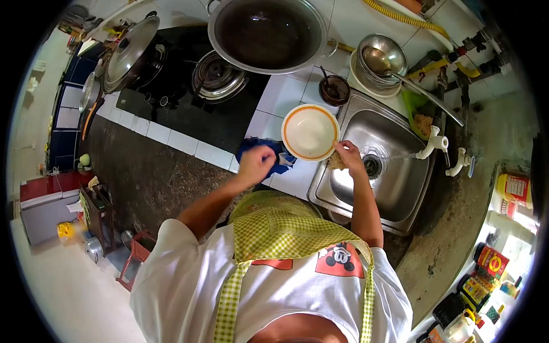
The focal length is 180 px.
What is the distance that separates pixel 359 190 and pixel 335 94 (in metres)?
0.323

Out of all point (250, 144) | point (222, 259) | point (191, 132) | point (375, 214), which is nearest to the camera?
point (222, 259)

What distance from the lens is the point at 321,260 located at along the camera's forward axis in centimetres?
22.1

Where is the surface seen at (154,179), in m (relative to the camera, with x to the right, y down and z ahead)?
(-1.209, 0.013, 1.444)

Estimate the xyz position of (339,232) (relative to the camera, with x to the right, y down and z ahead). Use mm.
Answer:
(99, 86, 257)

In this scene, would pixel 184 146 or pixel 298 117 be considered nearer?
pixel 298 117

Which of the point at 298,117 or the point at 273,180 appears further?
the point at 273,180

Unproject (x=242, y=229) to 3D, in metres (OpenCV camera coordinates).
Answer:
(-0.050, 0.075, 0.246)

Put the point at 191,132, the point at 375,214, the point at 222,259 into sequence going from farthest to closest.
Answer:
the point at 191,132 > the point at 375,214 > the point at 222,259

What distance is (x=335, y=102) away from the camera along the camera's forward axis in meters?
0.480

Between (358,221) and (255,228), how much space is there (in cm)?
27.8

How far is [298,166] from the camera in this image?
1.905 feet

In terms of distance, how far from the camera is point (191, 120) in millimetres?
492

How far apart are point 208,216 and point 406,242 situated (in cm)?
74.5

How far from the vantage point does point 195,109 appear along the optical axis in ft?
1.596

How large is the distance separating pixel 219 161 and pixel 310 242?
0.477 metres

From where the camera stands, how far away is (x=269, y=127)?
574mm

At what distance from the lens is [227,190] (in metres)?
0.391

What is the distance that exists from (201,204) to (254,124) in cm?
33.8

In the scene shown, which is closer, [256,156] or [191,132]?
[256,156]

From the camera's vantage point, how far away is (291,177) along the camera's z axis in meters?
0.586

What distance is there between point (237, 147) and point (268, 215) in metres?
0.285

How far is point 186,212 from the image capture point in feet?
1.131
